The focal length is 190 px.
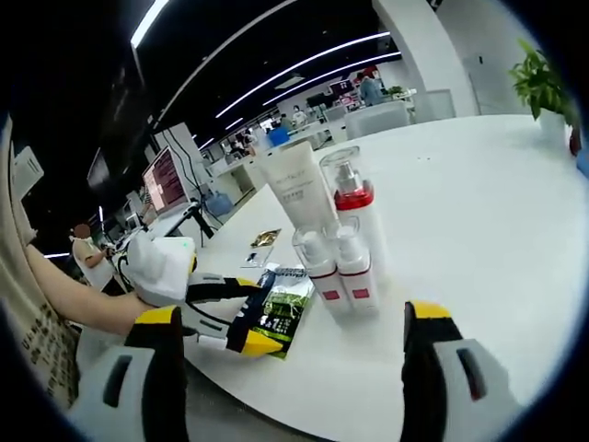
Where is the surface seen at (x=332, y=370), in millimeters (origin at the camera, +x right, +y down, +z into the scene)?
(41, 153, 150)

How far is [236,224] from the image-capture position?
25.34 inches

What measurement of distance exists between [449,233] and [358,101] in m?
4.428

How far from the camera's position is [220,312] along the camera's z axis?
0.299m

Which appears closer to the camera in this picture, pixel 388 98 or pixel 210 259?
pixel 210 259

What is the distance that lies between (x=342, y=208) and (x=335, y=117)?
3.312m

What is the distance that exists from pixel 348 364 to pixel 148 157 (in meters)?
5.139

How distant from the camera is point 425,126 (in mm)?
682

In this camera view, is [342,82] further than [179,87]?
Yes

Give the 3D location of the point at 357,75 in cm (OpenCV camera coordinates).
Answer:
(182.9, -408.7, 406.9)

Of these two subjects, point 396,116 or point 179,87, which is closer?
point 396,116

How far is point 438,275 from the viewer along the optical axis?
0.177 meters

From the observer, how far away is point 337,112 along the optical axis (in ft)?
9.373

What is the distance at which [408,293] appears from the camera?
0.185m

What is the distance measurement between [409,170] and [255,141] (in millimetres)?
2802

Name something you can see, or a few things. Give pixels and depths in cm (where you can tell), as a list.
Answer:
- red collar (350,197): 16.7 cm
- potted plant (543,88)
- pack (280,308): 25.3 cm
- white tube (296,189): 18.9 cm
- round white table (479,203)
- small gold sachet (267,237): 46.2 cm

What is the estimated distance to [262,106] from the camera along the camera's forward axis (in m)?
4.965

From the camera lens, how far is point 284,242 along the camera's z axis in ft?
1.341
